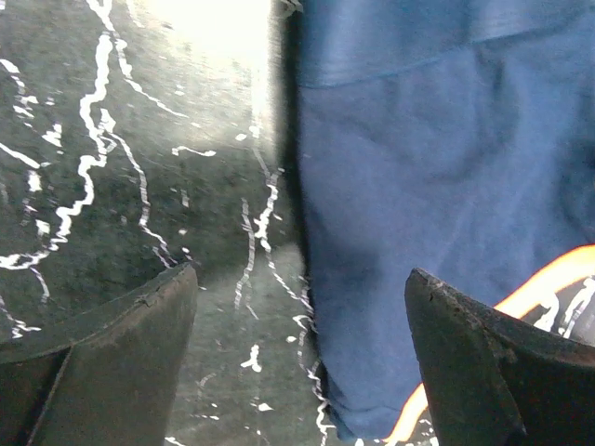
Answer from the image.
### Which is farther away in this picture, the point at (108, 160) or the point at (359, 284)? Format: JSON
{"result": "point at (359, 284)"}

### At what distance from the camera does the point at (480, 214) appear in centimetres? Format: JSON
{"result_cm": 19.4}

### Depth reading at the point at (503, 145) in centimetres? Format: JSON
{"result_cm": 18.2}

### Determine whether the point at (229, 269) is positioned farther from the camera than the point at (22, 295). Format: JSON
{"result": true}

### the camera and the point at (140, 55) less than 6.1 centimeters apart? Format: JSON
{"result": false}

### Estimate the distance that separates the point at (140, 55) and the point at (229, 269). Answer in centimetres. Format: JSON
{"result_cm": 8.2}

